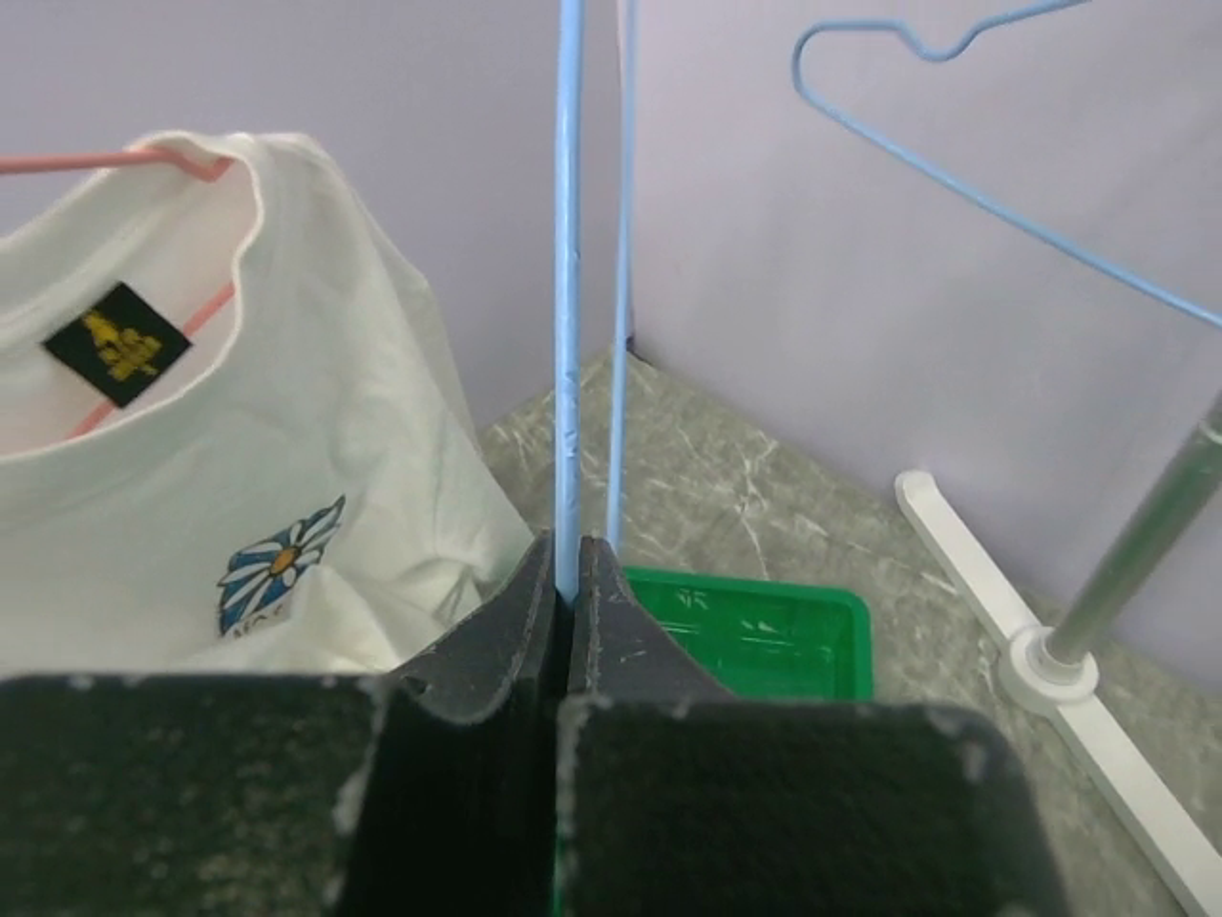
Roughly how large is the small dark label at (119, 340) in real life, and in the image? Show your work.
Actual size: about 3.5 cm
Edge pixels: (83, 377), (152, 308)
Apparent size = sqrt((152 - 83)^2 + (377 - 308)^2) = 98 px
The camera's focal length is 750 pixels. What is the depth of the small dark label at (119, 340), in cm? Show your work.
Depth = focal length * actual size / apparent size = 750 * 3.5 / 98 = 26.8 cm
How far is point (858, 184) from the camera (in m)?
0.523
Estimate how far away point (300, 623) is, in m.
0.420
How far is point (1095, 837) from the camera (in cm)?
46.0
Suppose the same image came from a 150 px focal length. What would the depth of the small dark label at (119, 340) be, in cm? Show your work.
Depth = focal length * actual size / apparent size = 150 * 3.5 / 98 = 5.4 cm
